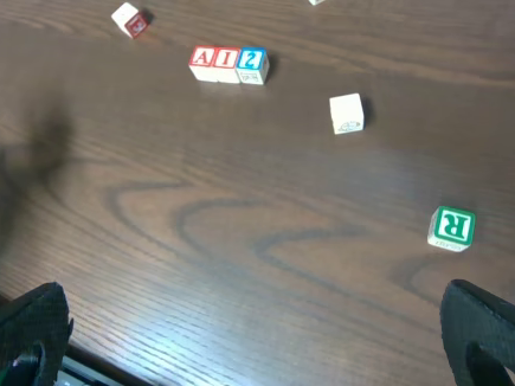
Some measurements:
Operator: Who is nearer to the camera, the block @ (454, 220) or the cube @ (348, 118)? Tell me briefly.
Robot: I'd say the block.
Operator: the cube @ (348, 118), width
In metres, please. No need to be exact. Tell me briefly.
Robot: Approximately 0.03 meters.
